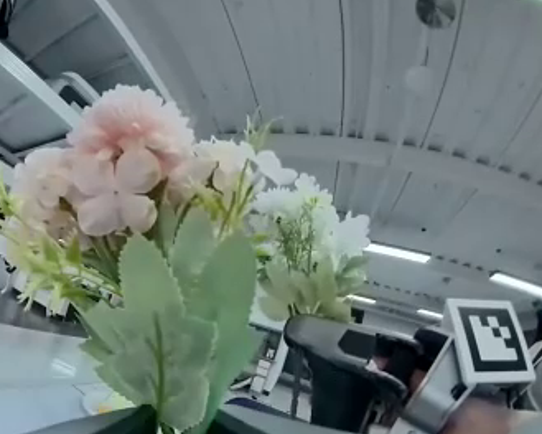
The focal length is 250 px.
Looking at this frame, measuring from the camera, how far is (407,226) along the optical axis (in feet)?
11.71

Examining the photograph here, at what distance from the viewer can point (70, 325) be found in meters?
2.62

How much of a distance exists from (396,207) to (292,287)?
11.212 ft

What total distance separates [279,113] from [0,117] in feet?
7.12

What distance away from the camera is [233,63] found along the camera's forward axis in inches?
79.00

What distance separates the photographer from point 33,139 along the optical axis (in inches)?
27.09

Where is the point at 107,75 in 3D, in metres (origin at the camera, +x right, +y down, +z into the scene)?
(-0.652, -0.686, 0.931)

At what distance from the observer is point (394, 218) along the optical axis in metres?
3.51

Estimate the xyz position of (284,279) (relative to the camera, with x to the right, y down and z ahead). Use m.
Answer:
(0.015, 0.062, 0.253)

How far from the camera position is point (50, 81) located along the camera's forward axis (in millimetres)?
641

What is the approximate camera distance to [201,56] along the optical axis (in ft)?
6.42

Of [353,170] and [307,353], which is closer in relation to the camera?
[307,353]

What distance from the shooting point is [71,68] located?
2.891ft

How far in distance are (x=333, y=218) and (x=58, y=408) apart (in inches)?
20.43

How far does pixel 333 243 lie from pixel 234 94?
232.6 centimetres

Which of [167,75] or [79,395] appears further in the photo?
[167,75]

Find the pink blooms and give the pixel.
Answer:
[126,182]

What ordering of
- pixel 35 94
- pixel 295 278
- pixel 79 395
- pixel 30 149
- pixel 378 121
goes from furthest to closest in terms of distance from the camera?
pixel 378 121, pixel 30 149, pixel 35 94, pixel 79 395, pixel 295 278
